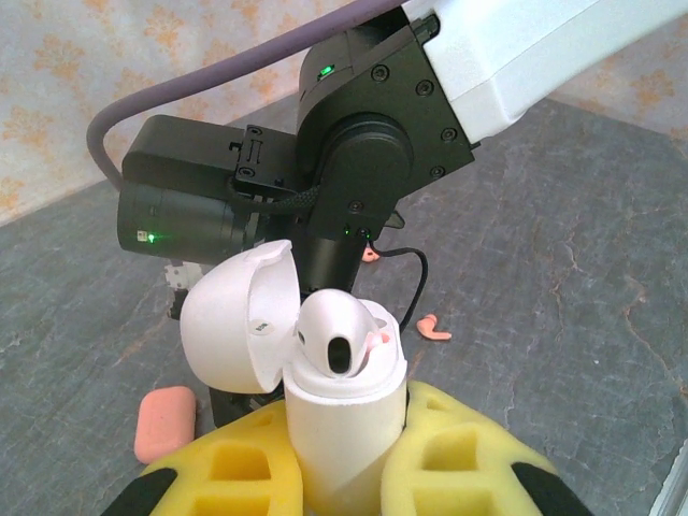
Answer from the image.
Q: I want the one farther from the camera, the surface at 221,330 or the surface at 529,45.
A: surface at 529,45
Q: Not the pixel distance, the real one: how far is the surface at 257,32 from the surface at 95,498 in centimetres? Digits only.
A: 66.4
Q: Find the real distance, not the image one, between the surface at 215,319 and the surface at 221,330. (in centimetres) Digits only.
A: 0.2
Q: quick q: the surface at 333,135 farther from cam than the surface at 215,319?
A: Yes
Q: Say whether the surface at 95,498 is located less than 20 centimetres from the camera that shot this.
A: No
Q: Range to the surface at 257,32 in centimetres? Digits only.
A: 68.5
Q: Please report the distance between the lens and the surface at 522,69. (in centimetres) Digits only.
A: 14.8
